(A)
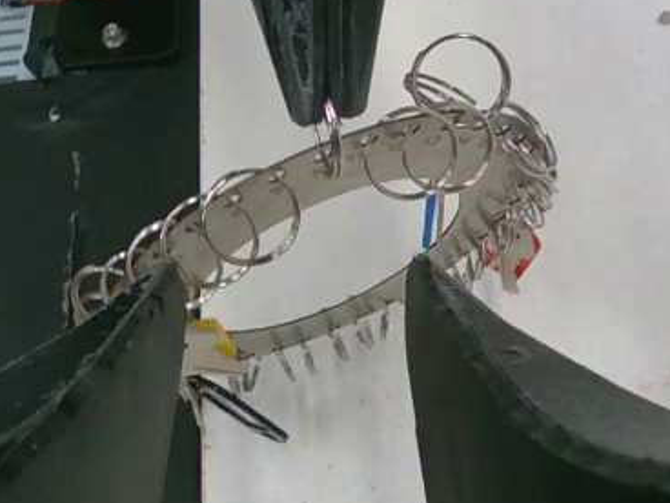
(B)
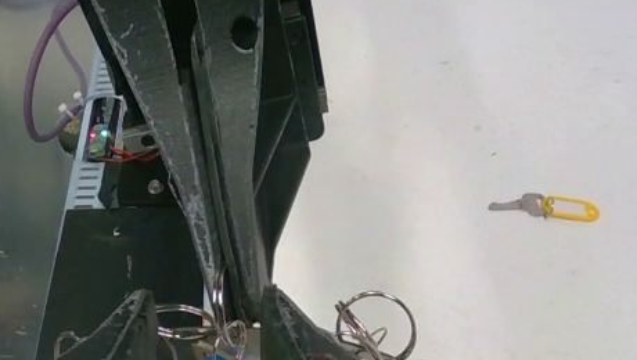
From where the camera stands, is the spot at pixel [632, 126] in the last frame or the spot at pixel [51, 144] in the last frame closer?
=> spot at pixel [51, 144] in the last frame
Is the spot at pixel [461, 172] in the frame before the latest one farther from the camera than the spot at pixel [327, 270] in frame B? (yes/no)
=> no
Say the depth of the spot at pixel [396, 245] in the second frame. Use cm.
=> 51.8
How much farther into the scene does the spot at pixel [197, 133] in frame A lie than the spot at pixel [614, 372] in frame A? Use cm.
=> 5.5
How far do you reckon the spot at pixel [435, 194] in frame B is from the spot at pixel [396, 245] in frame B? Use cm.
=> 6.9
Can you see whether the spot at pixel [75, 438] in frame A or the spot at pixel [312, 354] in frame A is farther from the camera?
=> spot at pixel [312, 354] in frame A
